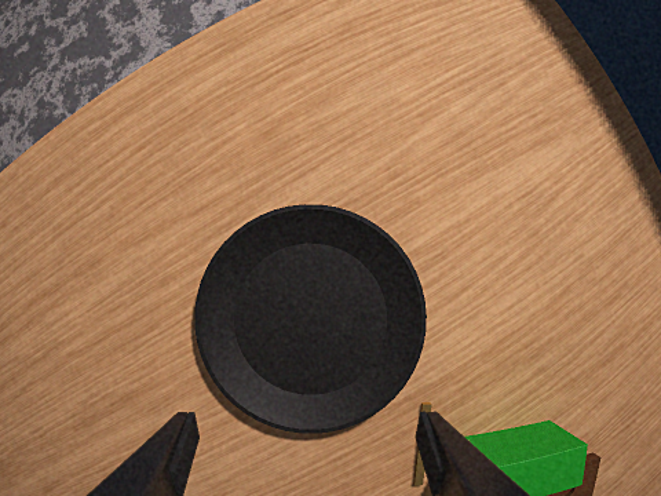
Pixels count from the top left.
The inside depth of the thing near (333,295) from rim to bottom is 0.016 m.
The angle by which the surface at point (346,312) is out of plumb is 90°.
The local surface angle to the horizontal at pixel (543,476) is 0°.
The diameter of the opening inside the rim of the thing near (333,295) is 0.225 m.
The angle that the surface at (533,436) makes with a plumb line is 0°.
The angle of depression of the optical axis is 87°.
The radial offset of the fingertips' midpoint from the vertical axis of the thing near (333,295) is 0.009 m.
